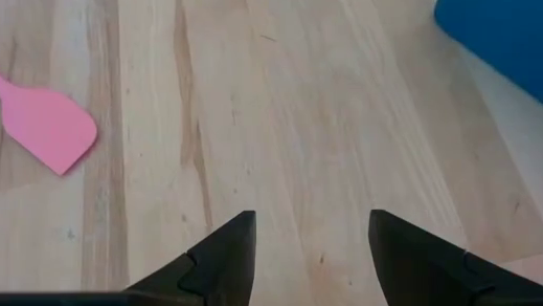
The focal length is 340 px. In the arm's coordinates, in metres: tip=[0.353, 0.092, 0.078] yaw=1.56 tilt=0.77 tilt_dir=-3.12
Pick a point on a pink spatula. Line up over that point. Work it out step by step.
Pink spatula: pixel (38, 123)
Where the gripper would land: (302, 260)
Gap right in the image ≈ -0.163 m
Gap up in the image ≈ 0.080 m
Image right, in the arm's axes = (cos(yaw), sin(yaw)) = (cos(1.56), sin(1.56)) = (0.011, 1.000)
Image up, in the arm's axes = (-sin(yaw), cos(yaw)) = (-1.000, 0.011)
Move = gap right · image right + gap up · image up = -0.163 · (0.011, 1.000) + 0.080 · (-1.000, 0.011) = (-0.082, -0.162) m
Goal = tip + move = (0.353, 0.092) + (-0.082, -0.162) = (0.271, -0.070) m
Length of the move = √((-0.082)² + (-0.162)²) = 0.182 m
Lined up before the move (within 0.02 m)? 0.182 ≥ 0.02, so no
